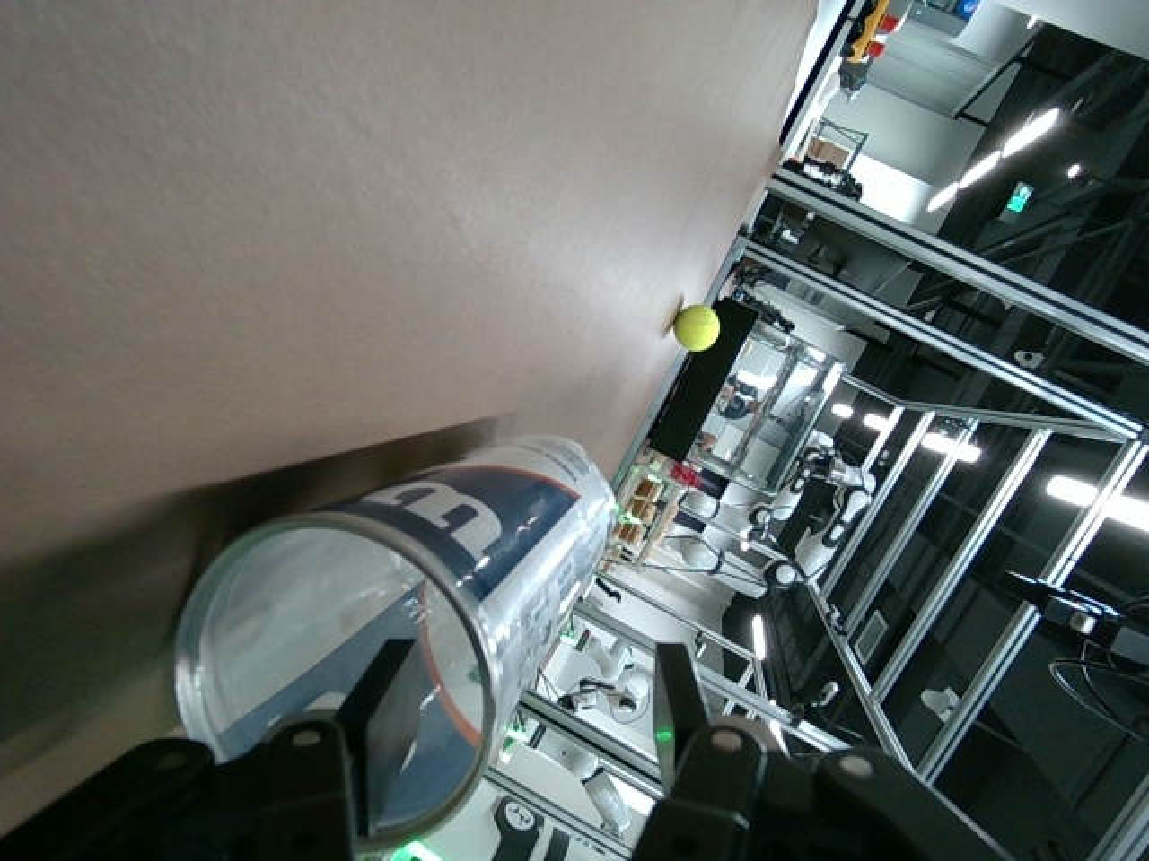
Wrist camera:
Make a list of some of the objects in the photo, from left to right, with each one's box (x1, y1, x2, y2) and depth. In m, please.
clear plastic cup: [176, 438, 614, 845], 0.155 m
yellow tennis ball: [673, 305, 720, 352], 1.009 m

